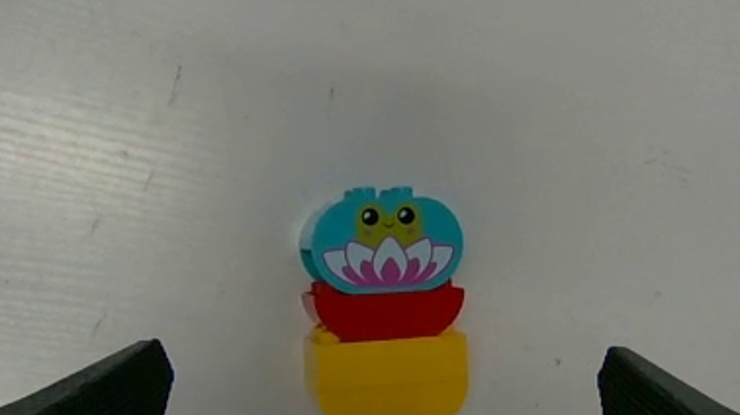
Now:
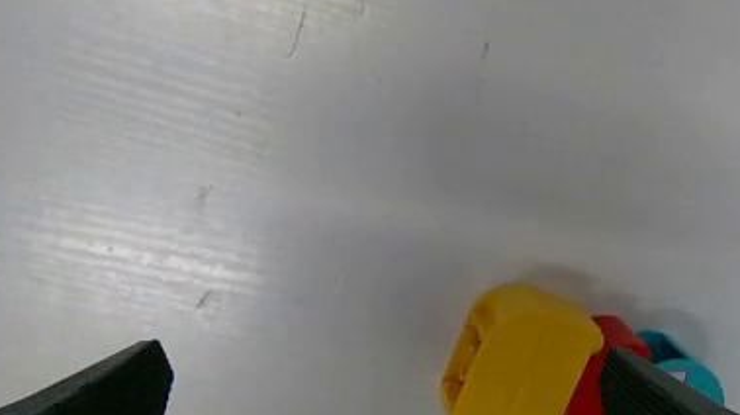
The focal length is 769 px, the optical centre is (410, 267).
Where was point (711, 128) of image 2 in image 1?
[515, 146]
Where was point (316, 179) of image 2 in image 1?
[198, 205]
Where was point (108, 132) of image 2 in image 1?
[5, 174]
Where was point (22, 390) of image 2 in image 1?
out of view
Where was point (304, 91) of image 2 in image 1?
[183, 131]
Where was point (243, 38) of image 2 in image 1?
[128, 89]
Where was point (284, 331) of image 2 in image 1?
[178, 348]
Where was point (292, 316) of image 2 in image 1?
[184, 332]
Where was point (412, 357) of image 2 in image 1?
[296, 361]
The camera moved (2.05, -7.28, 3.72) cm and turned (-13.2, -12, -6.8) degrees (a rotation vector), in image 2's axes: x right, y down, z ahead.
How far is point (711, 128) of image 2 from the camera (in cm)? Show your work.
In image 1: (515, 146)
Lens distortion: small
Corrected for the turn = (515, 146) rotated by (13.2, 12, 6.8) degrees = (727, -33)
Parallax in y = -33 − 128 = -161 px
Pixels from centre = -33 − 267 = -300 px
Depth = (focal length × move down − pixels from centre × move ahead) ÷ parallax = (769 × (-7.28) − (-300) × 3.72) ÷ (-161) = (-5598.32 − (-1116)) ÷ (-161) = -4482.32 ÷ (-161) = 27.8 cm
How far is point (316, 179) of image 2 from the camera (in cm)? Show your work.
In image 1: (198, 205)
Lens distortion: small
Corrected for the turn = (198, 205) rotated by (13.2, 12, 6.8) degrees = (378, 9)
Parallax in y = 9 − 179 = -170 px
Pixels from centre = 9 − 267 = -258 px
Depth = (focal length × move down − pixels from centre × move ahead) ÷ parallax = (769 × (-7.28) − (-258) × 3.72) ÷ (-170) = (-5598.32 − (-959.76)) ÷ (-170) = -4638.56 ÷ (-170) = 27.3 cm
